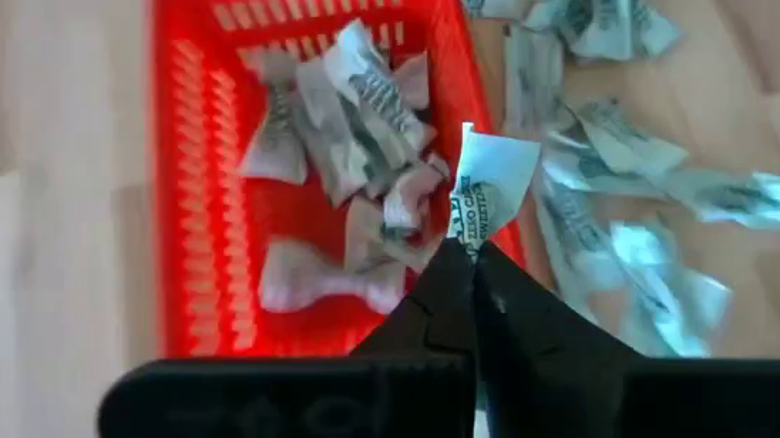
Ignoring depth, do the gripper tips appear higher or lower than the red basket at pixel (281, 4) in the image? lower
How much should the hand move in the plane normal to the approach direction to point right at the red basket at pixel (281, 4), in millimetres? left by 72 millimetres, up by 61 millimetres
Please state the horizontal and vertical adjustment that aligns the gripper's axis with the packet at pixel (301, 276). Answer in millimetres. left by 65 millimetres, down by 45 millimetres
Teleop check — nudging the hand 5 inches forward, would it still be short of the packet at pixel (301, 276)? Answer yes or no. no
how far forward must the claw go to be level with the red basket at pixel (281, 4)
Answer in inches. ~4.2 inches
